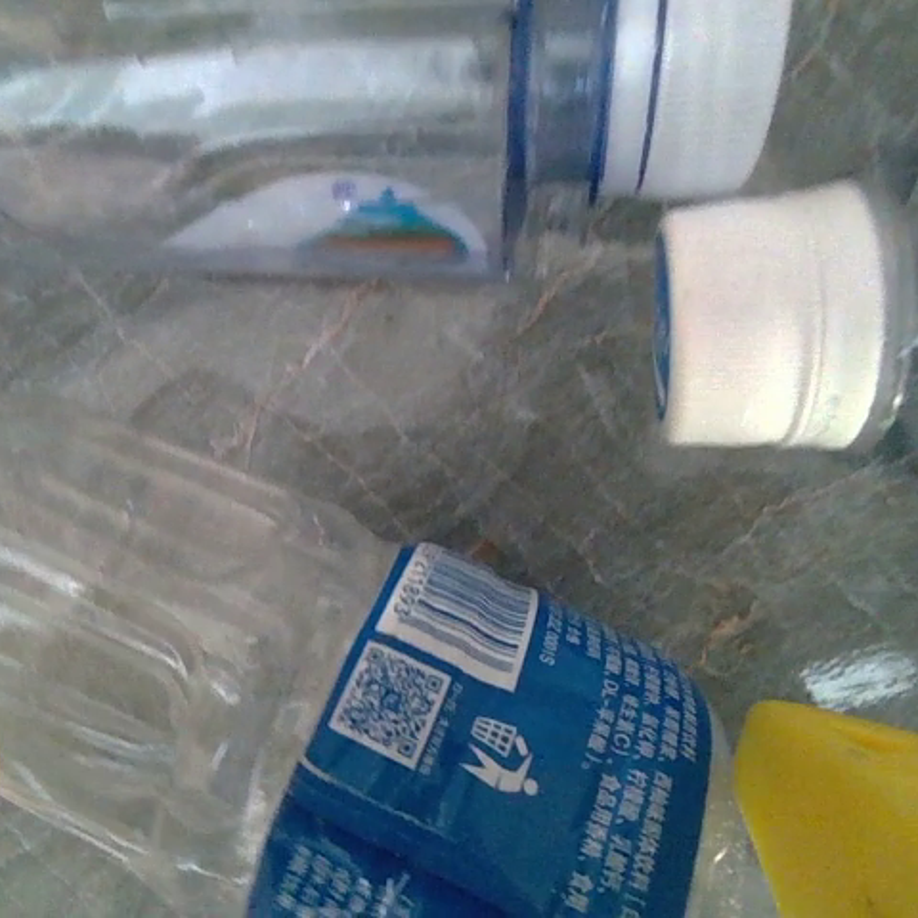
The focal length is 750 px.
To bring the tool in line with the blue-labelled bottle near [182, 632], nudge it left.
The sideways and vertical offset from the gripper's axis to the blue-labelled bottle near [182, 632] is 3.8 cm to the left and 2.8 cm down.
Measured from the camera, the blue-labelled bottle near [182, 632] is 15.5 cm away.
